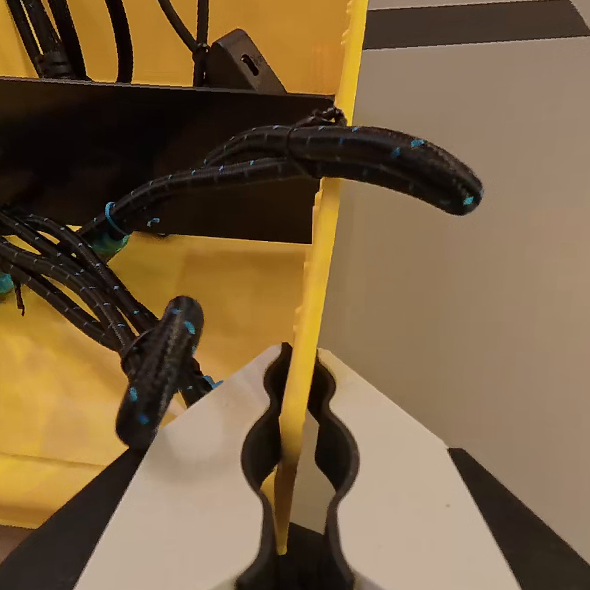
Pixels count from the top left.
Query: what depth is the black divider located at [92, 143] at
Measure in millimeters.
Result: 220 mm
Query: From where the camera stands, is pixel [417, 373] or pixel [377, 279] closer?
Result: pixel [417, 373]
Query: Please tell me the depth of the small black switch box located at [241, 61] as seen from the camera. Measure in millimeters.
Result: 251 mm
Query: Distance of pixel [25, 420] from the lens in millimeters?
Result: 202 mm
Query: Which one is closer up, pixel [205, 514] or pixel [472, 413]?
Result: pixel [205, 514]
